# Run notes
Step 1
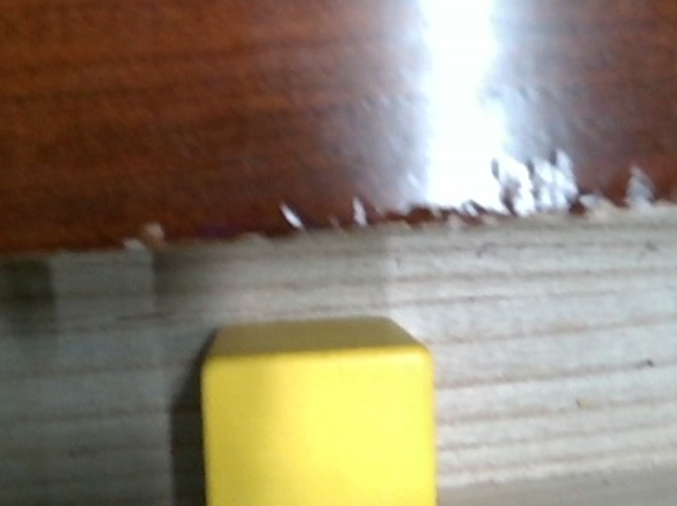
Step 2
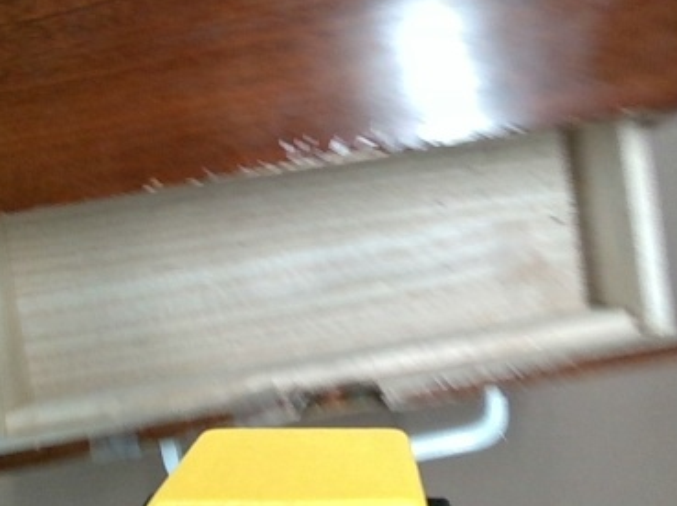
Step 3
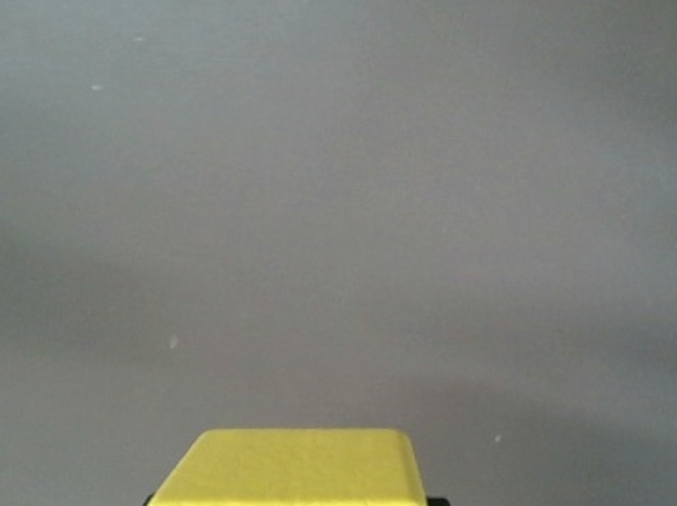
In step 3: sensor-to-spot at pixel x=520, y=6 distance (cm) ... 35
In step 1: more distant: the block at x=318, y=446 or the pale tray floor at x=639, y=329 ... pale tray floor
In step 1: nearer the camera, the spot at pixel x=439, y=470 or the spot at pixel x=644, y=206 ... spot at pixel x=644, y=206
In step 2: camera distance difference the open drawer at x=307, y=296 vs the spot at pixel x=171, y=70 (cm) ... 9
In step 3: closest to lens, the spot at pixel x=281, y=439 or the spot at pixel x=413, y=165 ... spot at pixel x=281, y=439
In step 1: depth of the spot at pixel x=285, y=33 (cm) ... 11
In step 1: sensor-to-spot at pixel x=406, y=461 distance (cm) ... 15
